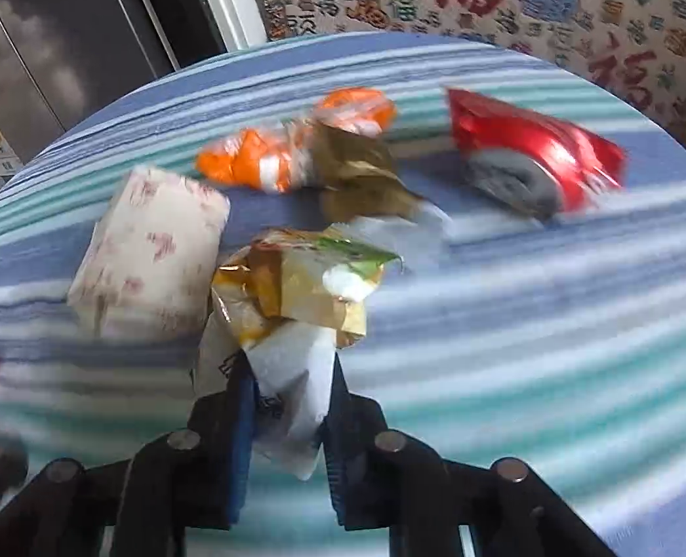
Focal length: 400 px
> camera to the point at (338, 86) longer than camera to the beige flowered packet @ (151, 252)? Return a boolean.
true
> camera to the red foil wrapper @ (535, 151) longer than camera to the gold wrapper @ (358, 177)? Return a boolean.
false
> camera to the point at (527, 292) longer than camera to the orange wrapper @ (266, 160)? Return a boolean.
false
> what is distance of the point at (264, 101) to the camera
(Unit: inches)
It's roughly 11.3 in from the lens.
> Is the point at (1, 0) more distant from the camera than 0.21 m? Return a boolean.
true
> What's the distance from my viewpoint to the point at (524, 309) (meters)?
0.159 m or so.
